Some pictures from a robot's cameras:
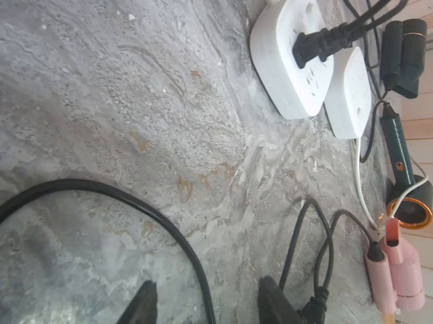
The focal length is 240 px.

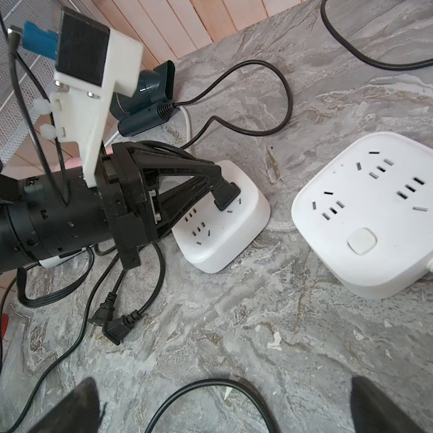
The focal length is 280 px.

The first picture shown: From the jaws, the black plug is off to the right as seen in the photo.
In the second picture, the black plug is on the left.
